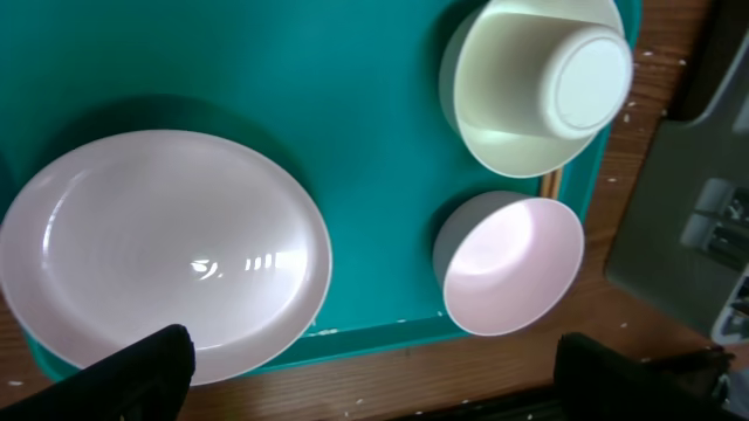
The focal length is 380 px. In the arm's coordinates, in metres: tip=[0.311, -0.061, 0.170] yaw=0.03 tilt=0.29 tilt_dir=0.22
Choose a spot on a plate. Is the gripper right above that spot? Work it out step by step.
Plate: pixel (165, 233)
Spot straight below the gripper: (298, 160)
Error right in the picture ≈ -0.088 m
Error up in the picture ≈ -0.042 m
Picture right, in the arm's axes = (cos(yaw), sin(yaw)) = (cos(0.03), sin(0.03)) = (1.000, 0.030)
Picture up, in the arm's axes = (-sin(yaw), cos(yaw)) = (-0.030, 1.000)
Move = error right * picture right + error up * picture up = -0.088 * (1.000, 0.030) + (-0.042) * (-0.030, 1.000) = (-0.087, -0.045) m
New position = tip + move = (0.311, -0.061) + (-0.087, -0.045) = (0.224, -0.106) m
Length of the move = sqrt((-0.087)^2 + (-0.045)^2) = 0.098 m
Lined up (within 0.02 m)? 0.098 >= 0.02, so no
